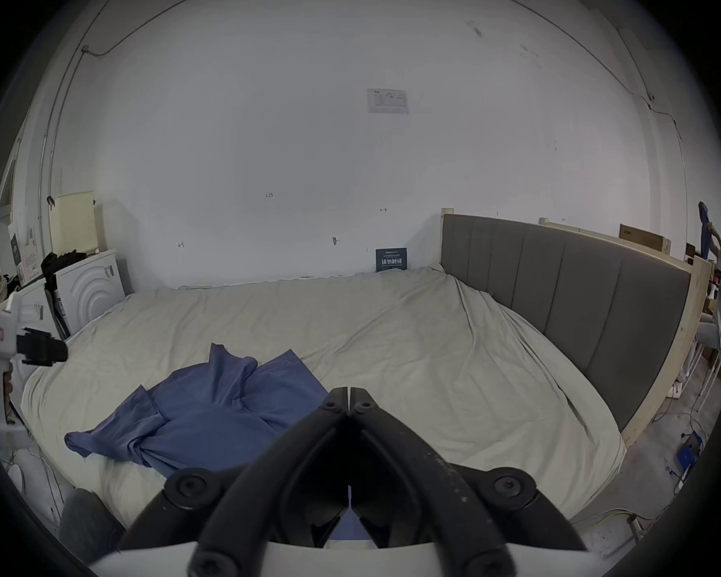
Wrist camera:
Input: I'd like the distance from the camera to pixel (219,274).
Output: Maybe 120.1 centimetres.
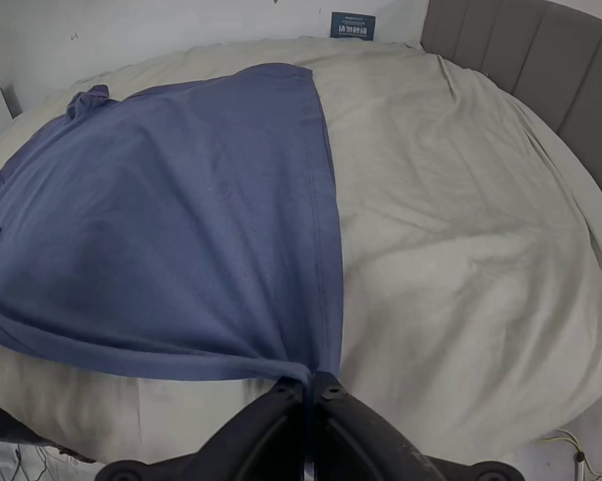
Input: I'd like the distance from the camera to pixel (291,268).
Output: Maybe 16.6 centimetres.
